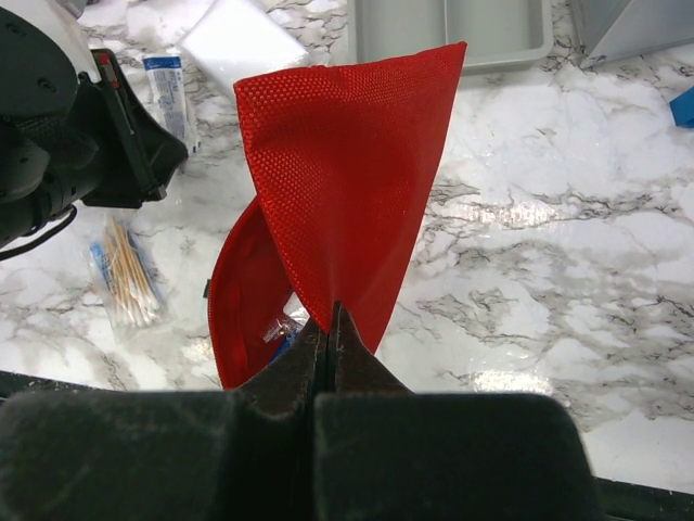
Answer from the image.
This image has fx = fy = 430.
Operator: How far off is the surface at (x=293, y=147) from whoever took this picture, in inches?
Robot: 4.1 in
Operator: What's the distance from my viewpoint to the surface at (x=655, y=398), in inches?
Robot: 12.2 in
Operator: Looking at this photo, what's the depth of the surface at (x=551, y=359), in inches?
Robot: 12.7 in
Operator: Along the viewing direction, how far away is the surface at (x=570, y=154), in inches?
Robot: 12.6 in
